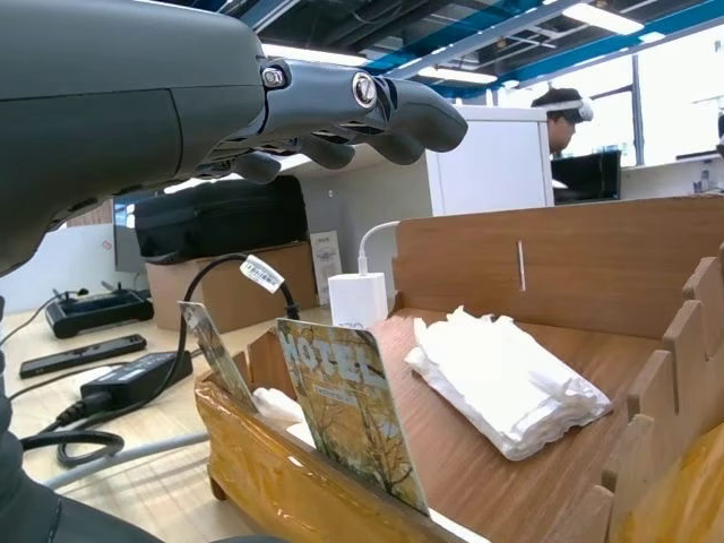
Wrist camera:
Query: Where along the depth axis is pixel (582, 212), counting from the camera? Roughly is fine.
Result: 23 cm
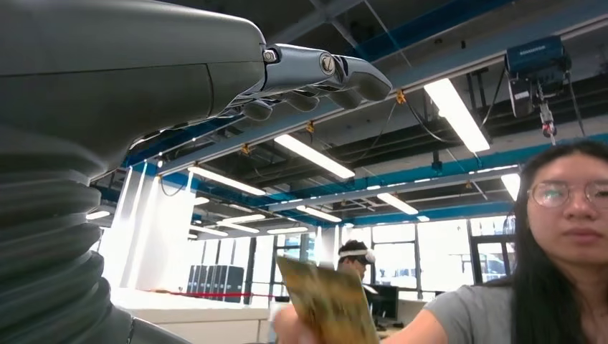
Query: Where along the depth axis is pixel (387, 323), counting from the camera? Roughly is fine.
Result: 245 cm
